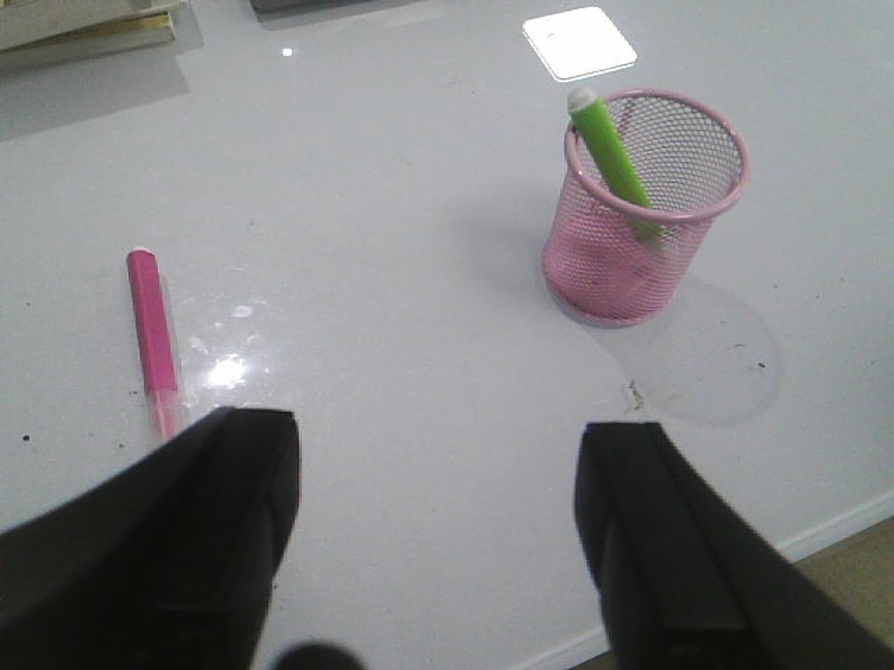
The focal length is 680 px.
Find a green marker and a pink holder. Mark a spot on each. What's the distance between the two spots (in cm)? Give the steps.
Green marker: pixel (588, 110), depth ≈ 32.2 cm
Pink holder: pixel (616, 278), depth ≈ 36.0 cm
Difference in the image plane ≈ 8.0 cm
Depth difference = 36.0 - 32.2 = 3.8 cm
Distance = √(difference in the image plane² + depth difference²) = √(8.0² + 3.8²) = 8.9 cm
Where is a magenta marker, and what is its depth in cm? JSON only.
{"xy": [159, 377], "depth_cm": 35.6}
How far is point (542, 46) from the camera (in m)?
0.532
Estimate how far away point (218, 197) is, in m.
0.439
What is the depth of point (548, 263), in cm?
40.5
